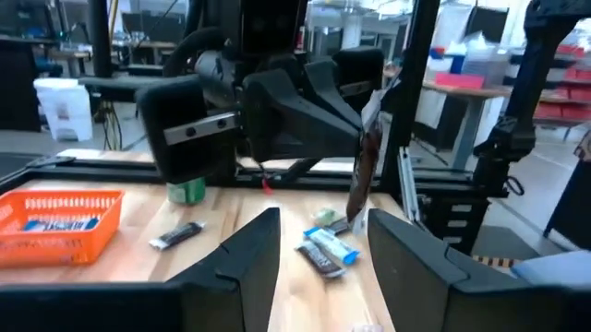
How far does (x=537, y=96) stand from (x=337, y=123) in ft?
2.176

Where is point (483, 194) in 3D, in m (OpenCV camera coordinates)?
(0.423, 0.058, 0.677)

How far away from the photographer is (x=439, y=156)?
136.65 inches

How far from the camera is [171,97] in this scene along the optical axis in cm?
16.6

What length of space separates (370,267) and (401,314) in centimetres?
36.0

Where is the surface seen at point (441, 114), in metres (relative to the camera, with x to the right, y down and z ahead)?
(1.672, -0.627, 3.466)

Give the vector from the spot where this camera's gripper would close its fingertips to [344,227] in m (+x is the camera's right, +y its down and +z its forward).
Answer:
(0.067, 0.078, 0.386)

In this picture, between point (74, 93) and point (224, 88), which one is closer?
point (224, 88)

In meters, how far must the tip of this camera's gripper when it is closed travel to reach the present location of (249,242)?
0.040

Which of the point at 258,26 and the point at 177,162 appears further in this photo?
the point at 258,26

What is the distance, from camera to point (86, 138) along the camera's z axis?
338.5 cm

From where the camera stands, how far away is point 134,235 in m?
0.441

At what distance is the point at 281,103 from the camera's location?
175mm

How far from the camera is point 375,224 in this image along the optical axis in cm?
9.7

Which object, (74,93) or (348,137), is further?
(74,93)

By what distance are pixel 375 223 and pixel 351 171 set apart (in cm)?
60.7

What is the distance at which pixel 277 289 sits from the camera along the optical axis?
0.366m

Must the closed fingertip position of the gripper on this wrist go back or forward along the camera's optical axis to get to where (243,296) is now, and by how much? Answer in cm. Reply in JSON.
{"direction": "back", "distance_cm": 5.1}

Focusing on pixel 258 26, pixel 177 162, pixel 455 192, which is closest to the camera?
pixel 177 162

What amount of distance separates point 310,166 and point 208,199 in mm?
211

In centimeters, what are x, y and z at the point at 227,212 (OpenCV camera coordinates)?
(-12.4, 7.7, 52.5)

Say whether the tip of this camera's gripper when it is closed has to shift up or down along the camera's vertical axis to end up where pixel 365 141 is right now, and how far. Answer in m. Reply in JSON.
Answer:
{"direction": "up", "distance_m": 0.033}

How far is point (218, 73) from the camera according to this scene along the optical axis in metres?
0.236

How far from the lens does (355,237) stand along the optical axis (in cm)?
48.3

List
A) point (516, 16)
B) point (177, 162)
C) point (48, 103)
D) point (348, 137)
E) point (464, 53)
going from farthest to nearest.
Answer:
point (48, 103) → point (516, 16) → point (464, 53) → point (177, 162) → point (348, 137)

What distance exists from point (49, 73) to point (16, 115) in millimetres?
618

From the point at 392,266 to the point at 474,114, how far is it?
2.508m
